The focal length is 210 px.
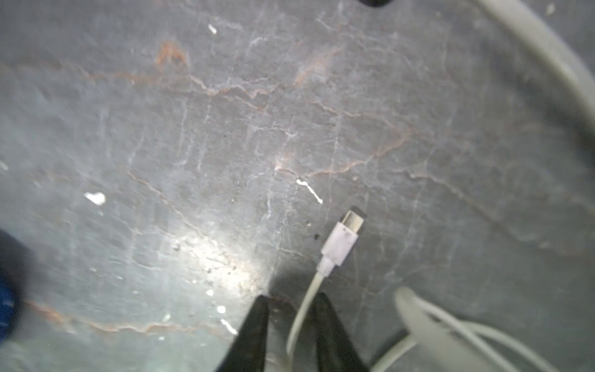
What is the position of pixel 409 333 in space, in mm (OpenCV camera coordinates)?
(52, 61, 92)

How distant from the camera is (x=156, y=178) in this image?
10.9 cm

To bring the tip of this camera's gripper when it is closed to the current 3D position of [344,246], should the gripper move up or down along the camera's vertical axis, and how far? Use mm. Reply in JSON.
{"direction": "up", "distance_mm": 25}

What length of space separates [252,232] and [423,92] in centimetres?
9.9

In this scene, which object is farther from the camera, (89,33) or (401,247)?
(89,33)

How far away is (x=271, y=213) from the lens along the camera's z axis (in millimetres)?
100

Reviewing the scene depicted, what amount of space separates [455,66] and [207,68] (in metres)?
0.12

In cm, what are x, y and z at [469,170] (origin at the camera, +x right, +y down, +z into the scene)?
(7.7, -0.6, 8.9)

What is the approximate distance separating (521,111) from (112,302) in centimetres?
21.2

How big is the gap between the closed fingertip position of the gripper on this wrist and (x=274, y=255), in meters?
0.02

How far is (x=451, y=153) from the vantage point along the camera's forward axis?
9.0 cm

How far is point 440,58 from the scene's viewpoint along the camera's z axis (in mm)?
91

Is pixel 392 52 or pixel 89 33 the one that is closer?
pixel 392 52

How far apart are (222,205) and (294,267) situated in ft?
0.15

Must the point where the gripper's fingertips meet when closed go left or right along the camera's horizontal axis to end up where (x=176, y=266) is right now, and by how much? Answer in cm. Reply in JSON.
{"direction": "left", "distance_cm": 6.0}

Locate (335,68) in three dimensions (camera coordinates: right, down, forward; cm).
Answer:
(2.0, -5.1, 9.7)

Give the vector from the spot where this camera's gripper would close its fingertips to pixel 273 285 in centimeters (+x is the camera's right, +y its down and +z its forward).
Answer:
(-0.9, -0.6, 0.5)

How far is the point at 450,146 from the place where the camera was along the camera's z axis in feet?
0.30

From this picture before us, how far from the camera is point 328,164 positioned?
0.319 feet

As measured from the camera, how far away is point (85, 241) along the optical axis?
0.11 meters

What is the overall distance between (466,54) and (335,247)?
0.10 metres

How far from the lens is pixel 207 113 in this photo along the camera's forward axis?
105 millimetres

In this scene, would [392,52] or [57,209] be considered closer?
[392,52]

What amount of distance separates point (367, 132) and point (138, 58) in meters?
0.12

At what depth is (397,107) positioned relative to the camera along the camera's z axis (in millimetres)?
93
